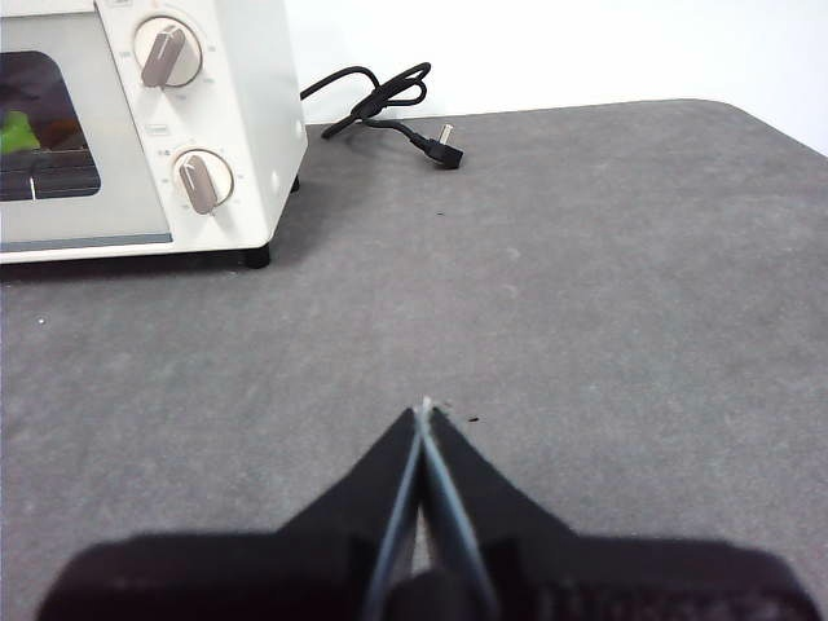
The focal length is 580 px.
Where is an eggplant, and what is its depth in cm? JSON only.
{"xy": [20, 131], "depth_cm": 35.5}
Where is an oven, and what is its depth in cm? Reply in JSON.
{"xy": [245, 78], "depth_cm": 36.1}
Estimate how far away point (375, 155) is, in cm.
61.7
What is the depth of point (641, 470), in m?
0.260
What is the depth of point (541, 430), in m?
0.283
